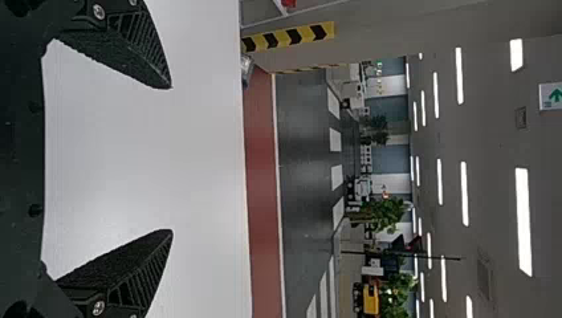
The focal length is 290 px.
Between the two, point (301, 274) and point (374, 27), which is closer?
point (374, 27)

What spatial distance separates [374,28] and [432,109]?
7.03 m

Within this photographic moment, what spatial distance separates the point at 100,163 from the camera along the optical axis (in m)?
0.29

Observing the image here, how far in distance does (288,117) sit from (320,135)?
1.98 metres

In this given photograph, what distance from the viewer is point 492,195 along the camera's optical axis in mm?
4397

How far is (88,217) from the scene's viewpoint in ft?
0.91

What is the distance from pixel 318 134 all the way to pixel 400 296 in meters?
7.06

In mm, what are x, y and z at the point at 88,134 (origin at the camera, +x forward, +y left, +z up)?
(281, 194, 23)

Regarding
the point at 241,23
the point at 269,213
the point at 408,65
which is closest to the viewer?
the point at 241,23

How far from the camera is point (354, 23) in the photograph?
206.2 cm

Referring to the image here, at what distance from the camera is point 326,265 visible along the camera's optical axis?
558.7 centimetres

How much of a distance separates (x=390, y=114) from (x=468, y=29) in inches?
271.30

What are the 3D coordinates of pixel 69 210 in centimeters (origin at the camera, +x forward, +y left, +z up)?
(26.2, 19.8, -4.8)

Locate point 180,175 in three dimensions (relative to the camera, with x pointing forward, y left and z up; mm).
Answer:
(410, 149, -25)

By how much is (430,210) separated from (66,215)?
29.898 ft

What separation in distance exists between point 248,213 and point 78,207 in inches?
88.91

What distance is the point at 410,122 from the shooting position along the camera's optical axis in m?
8.65

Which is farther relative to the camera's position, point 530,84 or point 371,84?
point 371,84

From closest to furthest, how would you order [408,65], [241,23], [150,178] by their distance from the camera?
[150,178], [241,23], [408,65]

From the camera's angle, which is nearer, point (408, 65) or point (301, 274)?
point (301, 274)

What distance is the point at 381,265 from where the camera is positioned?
386.62 inches

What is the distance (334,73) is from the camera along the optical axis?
7.09m

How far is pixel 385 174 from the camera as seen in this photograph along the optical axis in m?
8.92
